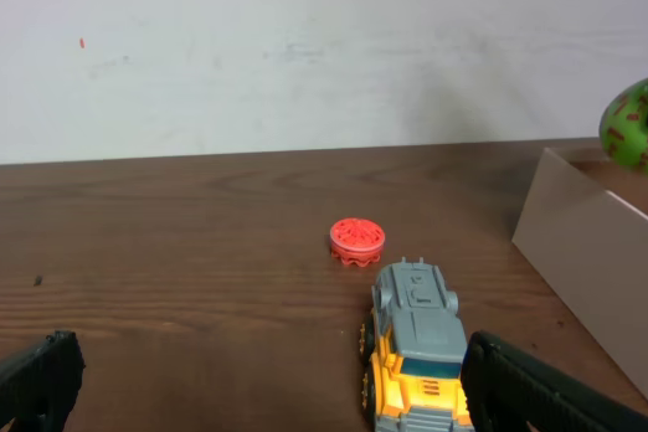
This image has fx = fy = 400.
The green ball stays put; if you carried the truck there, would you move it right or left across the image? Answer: right
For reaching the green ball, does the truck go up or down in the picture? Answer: up
